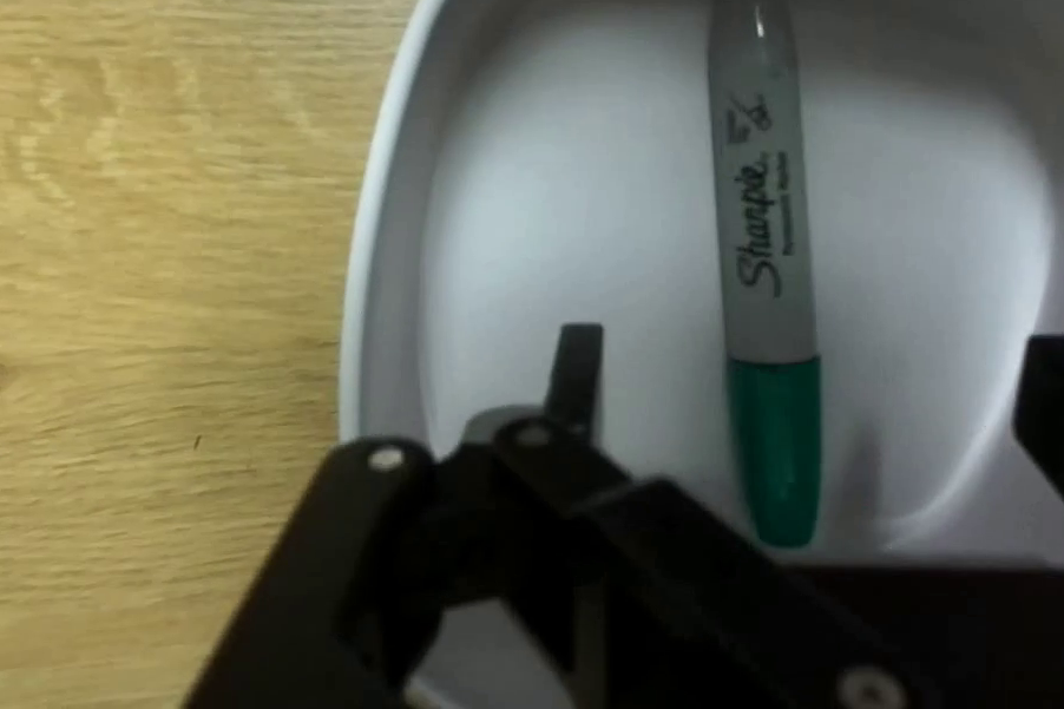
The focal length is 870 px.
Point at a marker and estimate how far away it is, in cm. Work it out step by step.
Location: (763, 215)
Edge pixels: (720, 271), (811, 264)
Span in the image = √((811 - 720)² + (271 - 264)²) = 91 px
Physical span ≈ 2.3 cm
Distance = focal length · physical span / span in the image = 870 · 2.3 / 91 = 22.0 cm
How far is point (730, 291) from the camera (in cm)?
22.1
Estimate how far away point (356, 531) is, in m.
0.097
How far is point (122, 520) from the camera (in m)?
0.219
